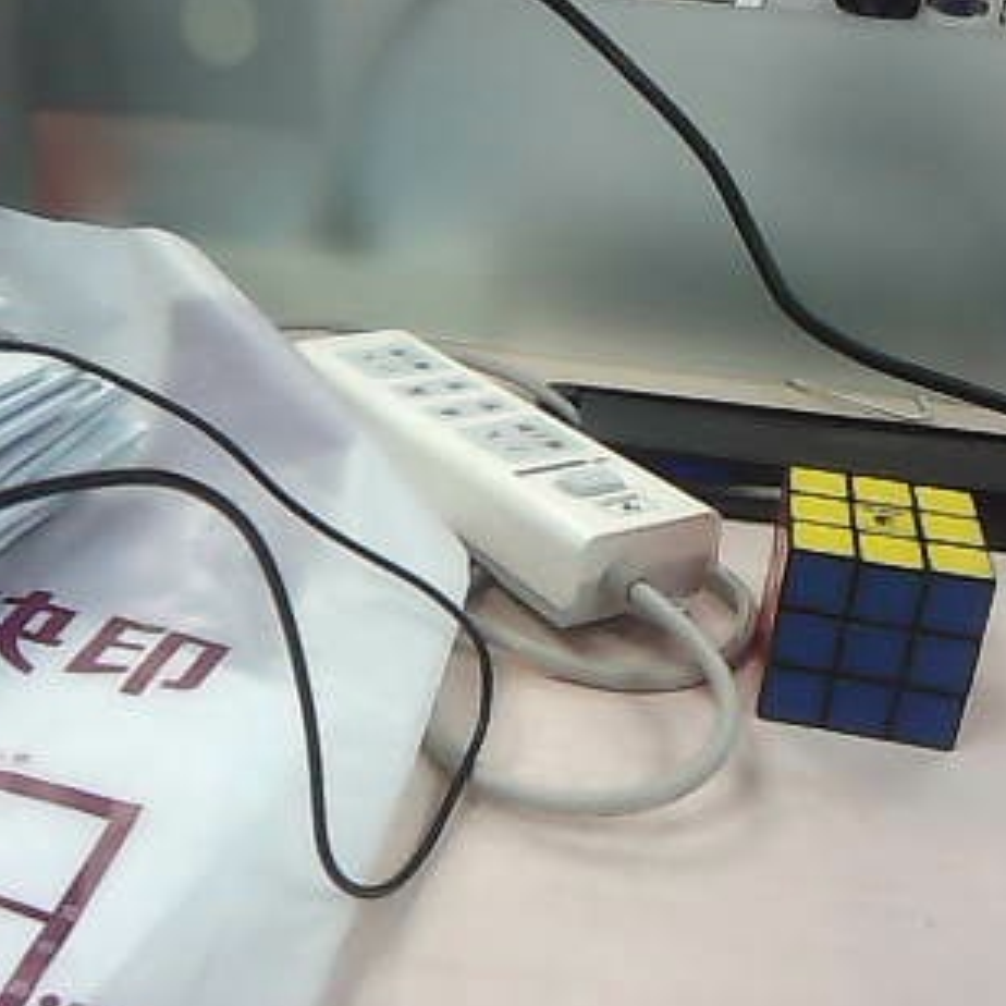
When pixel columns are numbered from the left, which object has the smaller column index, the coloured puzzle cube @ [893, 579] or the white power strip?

The white power strip

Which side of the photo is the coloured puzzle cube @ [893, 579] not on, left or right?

Left

